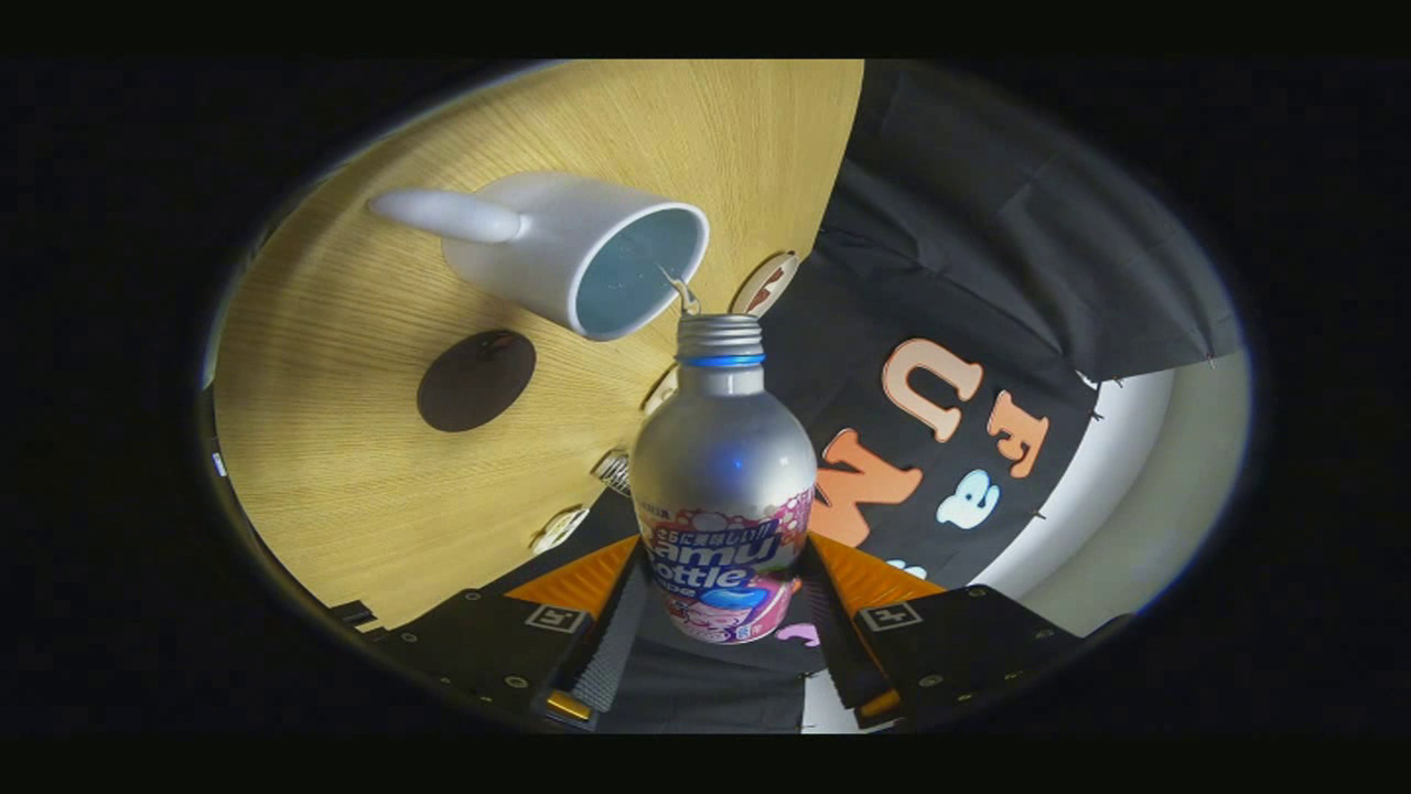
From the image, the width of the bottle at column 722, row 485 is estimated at 63 mm.
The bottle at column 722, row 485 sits 103 mm from the camera.
